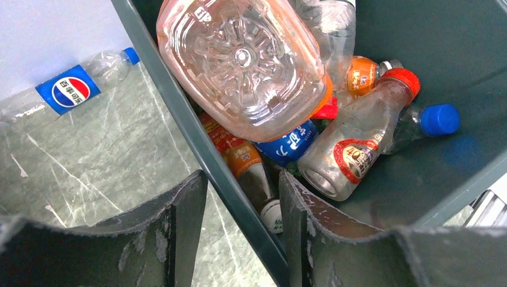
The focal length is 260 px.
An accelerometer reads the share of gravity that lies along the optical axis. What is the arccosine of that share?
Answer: 19 degrees
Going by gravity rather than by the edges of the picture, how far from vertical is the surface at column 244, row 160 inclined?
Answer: 80 degrees
